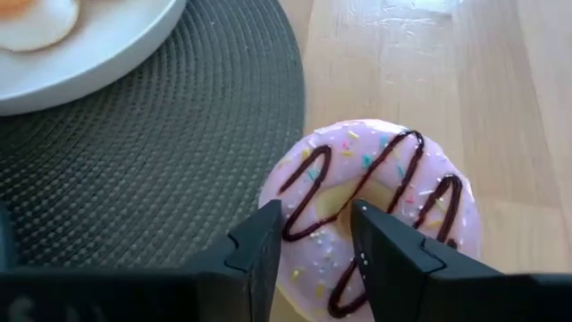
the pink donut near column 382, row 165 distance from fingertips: 1.2 inches
